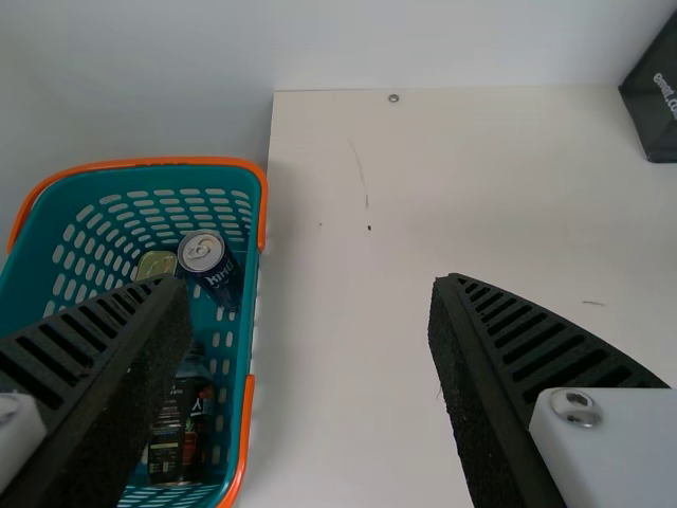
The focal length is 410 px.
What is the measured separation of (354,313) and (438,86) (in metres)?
0.348

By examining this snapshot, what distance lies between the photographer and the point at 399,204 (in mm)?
503

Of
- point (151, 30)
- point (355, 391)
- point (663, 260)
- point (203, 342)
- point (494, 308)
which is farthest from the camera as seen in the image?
point (203, 342)

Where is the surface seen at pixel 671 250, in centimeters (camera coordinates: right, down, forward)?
(37.8, 0.3, 46.4)

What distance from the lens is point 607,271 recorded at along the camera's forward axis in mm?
456

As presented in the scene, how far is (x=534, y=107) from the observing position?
21.98 inches

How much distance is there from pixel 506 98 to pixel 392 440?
463 millimetres

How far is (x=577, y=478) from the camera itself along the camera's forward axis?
0.056m

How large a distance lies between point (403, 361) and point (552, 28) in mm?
438

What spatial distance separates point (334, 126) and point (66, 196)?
1.124ft

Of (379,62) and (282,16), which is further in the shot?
(379,62)

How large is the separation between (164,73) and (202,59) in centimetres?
6.3

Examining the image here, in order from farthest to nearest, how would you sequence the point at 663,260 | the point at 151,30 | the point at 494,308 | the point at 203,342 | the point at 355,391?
the point at 203,342 > the point at 151,30 > the point at 663,260 > the point at 355,391 > the point at 494,308

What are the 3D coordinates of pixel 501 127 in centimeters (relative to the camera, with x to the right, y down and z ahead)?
(21.7, -16.0, 54.6)

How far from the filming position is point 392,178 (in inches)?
20.41

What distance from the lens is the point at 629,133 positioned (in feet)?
1.755

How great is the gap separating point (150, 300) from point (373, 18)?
0.488 metres

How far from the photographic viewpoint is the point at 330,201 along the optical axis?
1.665ft

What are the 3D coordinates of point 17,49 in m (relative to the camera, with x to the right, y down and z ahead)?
(-0.406, -0.251, 0.517)

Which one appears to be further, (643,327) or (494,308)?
(643,327)

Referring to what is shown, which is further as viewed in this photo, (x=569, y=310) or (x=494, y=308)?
(x=569, y=310)

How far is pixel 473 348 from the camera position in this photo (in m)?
0.089

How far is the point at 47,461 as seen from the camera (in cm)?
6.1
